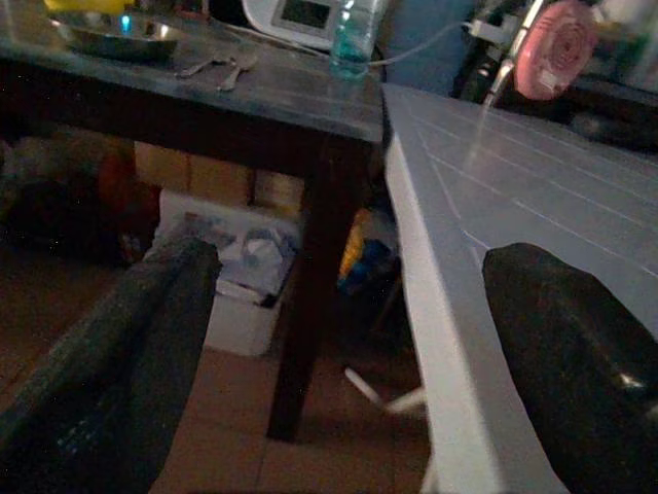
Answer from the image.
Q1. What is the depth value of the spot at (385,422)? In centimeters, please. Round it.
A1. approx. 94 cm

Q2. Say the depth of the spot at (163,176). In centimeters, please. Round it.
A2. approx. 104 cm

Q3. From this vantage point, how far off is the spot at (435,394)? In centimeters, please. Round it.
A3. approx. 19 cm

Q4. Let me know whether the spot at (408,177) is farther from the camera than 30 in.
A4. no

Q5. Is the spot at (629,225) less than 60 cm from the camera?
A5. yes

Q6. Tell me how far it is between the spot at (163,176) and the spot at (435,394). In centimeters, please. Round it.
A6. approx. 99 cm

